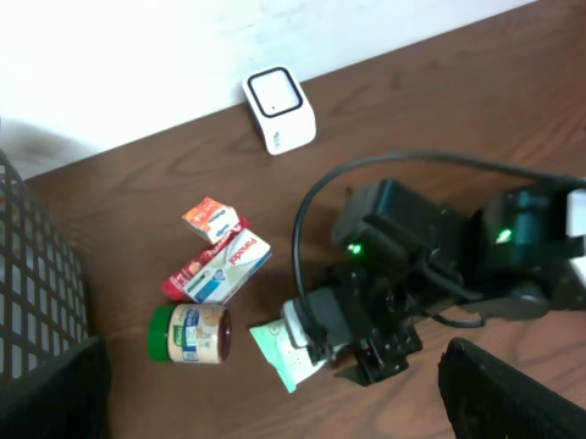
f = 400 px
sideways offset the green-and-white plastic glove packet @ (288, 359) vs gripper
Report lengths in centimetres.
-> 1.9 centimetres to the right.
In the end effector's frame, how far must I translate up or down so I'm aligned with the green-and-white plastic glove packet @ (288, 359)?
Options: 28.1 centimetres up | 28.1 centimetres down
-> 28.1 centimetres down
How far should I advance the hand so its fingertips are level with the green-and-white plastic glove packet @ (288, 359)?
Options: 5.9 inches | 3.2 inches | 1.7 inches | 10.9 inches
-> 10.9 inches
